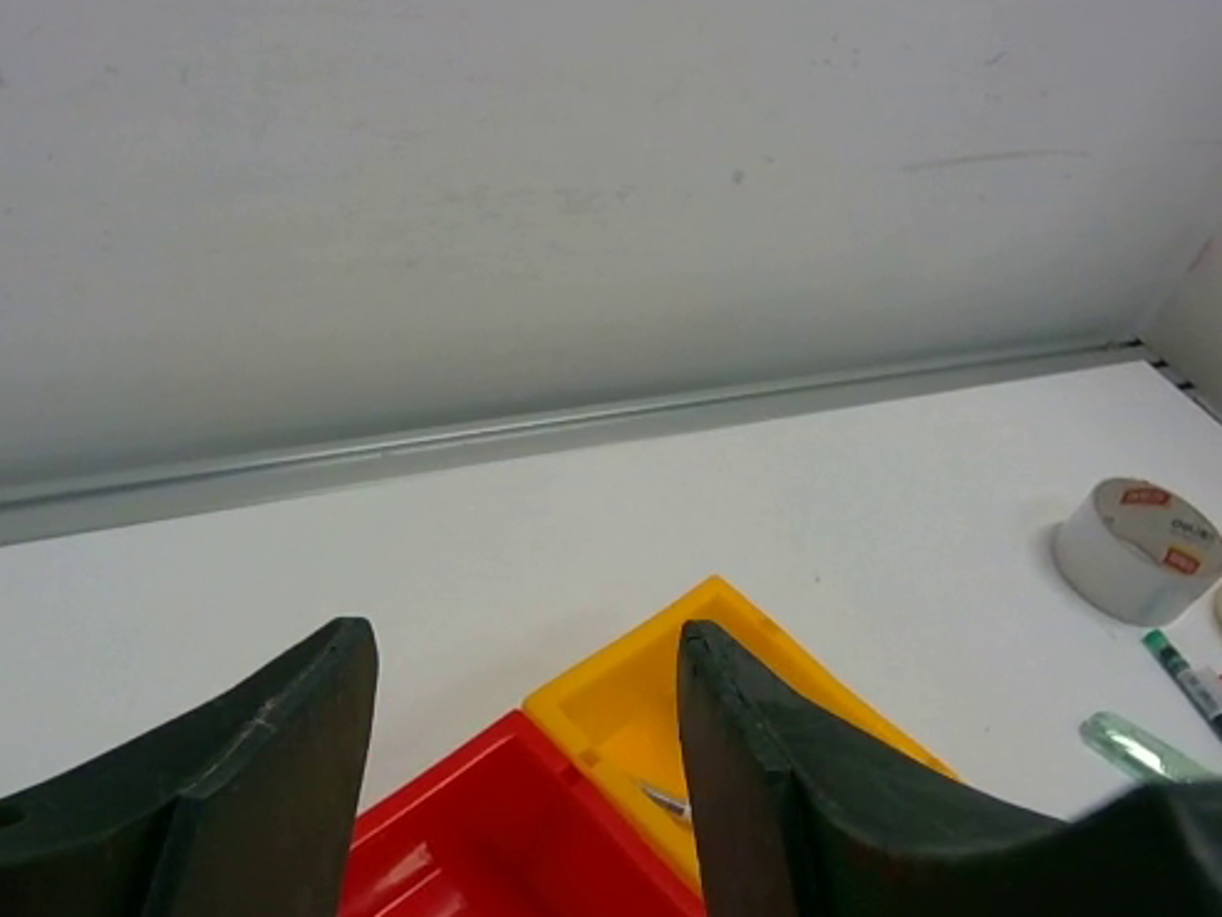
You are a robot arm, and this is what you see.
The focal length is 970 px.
Say the grey-white tape roll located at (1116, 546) is blown rightward. Does it drift toward the edge or the middle of the image?
the edge

Sorting detections by x ascending, would the grey-white tape roll come after or before an object sitting exactly at the image centre?
after

